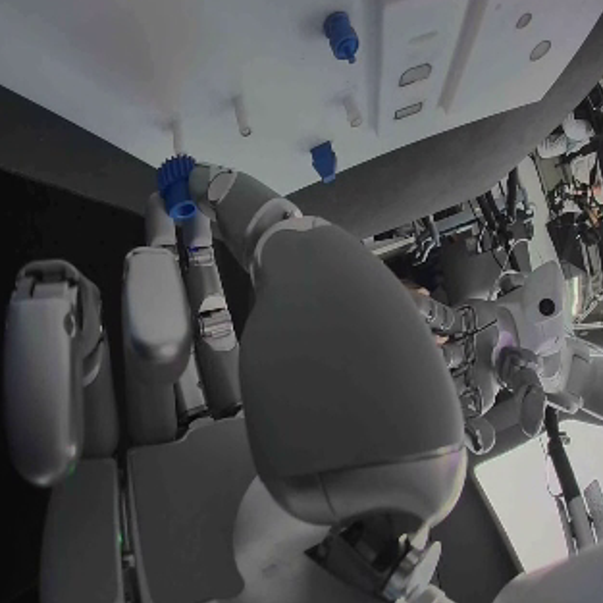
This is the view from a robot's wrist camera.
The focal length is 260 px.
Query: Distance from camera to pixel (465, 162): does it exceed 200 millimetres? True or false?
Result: True.
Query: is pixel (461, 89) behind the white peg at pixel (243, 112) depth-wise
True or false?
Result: True.
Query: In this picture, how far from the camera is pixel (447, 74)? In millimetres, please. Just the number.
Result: 143
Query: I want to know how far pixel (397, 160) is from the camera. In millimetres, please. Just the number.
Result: 284
